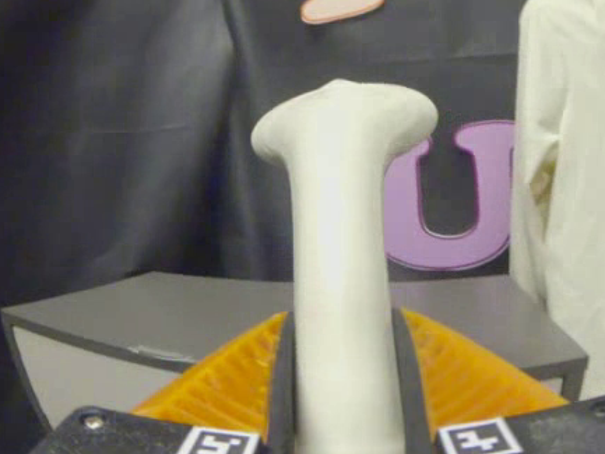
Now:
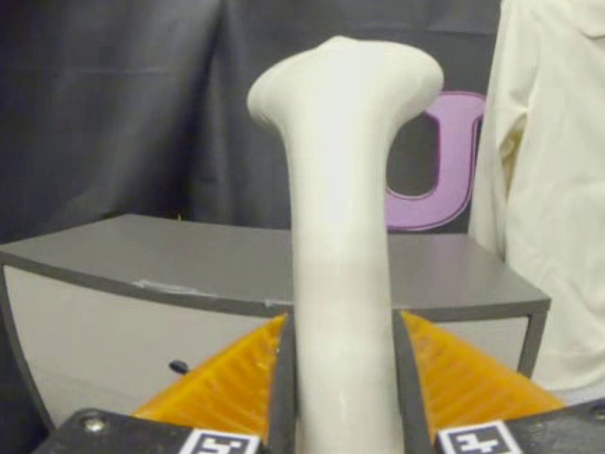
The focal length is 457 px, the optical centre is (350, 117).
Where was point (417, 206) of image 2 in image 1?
[455, 245]
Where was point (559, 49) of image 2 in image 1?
[588, 62]
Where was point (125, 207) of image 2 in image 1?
[149, 265]
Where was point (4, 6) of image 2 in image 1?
[7, 70]
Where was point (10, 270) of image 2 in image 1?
[20, 332]
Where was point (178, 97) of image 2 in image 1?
[198, 149]
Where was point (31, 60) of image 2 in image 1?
[41, 123]
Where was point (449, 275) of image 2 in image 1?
[491, 324]
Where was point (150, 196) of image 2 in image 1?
[175, 253]
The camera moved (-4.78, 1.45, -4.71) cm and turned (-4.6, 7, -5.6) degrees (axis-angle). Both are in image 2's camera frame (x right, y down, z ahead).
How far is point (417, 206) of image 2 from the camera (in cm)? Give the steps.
Match in image 1: (455, 245)
Lens distortion: too large to triangulate
Depth ≈ 87.2 cm
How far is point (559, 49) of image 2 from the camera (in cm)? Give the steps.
Match in image 1: (588, 62)
Lens distortion: too large to triangulate
Depth ≈ 52.0 cm
